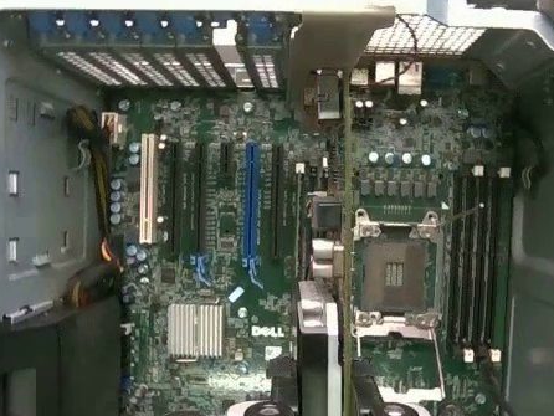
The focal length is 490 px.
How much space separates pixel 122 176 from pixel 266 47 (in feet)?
0.584

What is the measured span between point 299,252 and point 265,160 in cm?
7.8

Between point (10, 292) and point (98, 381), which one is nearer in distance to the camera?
point (10, 292)

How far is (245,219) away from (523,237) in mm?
217

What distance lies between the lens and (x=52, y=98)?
1.066 feet

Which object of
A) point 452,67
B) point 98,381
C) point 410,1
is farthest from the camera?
point 452,67

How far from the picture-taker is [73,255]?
1.176ft

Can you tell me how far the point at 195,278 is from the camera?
0.397 metres

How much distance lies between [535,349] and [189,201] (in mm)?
281

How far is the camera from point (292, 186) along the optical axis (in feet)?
1.287

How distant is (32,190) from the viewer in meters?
0.305

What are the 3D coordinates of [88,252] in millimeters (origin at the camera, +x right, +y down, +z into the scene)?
(-145, 35, 381)

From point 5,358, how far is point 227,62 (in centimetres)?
21.7

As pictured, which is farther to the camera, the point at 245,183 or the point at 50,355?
the point at 245,183

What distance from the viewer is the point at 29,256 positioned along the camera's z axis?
0.991ft

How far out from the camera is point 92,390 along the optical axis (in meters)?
0.332

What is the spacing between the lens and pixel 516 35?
0.277 meters

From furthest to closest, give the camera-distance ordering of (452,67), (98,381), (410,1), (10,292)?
(452,67)
(98,381)
(10,292)
(410,1)

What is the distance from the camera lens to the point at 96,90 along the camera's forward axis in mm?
389

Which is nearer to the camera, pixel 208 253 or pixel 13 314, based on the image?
pixel 13 314

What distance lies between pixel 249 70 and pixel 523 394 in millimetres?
307

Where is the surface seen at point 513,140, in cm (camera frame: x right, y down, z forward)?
(18.8, -5.3, 38.3)

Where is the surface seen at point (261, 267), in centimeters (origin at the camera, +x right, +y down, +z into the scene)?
(-1.2, 4.8, 39.4)
